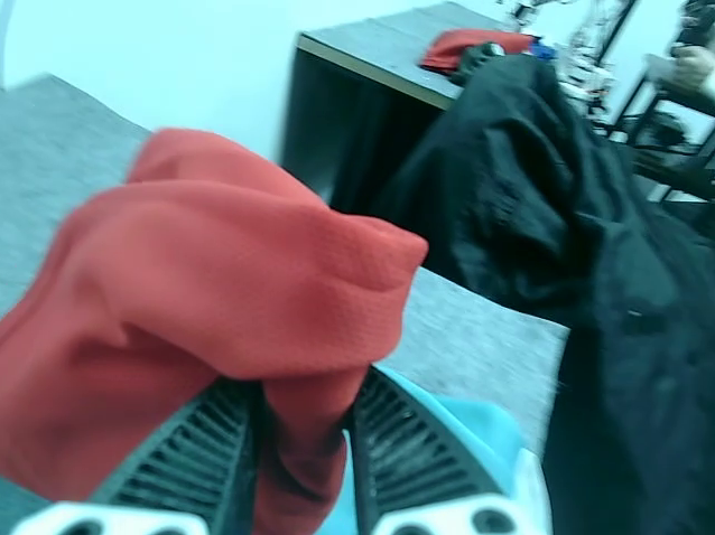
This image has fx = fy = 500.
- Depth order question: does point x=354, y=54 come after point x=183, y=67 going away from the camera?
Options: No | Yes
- Yes
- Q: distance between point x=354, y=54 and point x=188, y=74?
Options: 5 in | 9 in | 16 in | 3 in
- 16 in
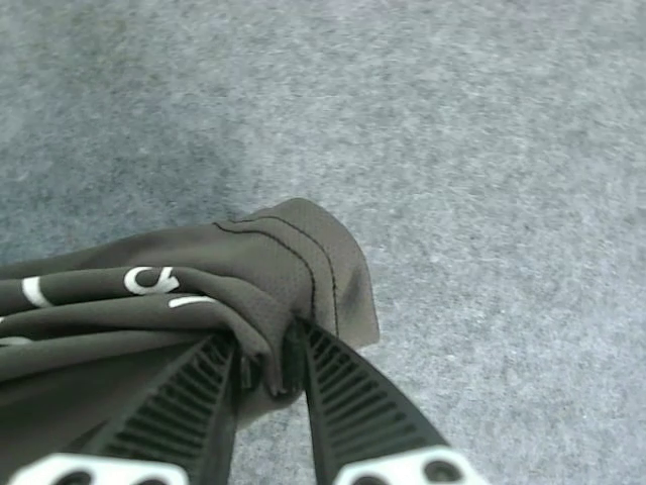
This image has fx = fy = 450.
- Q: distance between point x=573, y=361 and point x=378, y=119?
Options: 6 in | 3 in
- 6 in
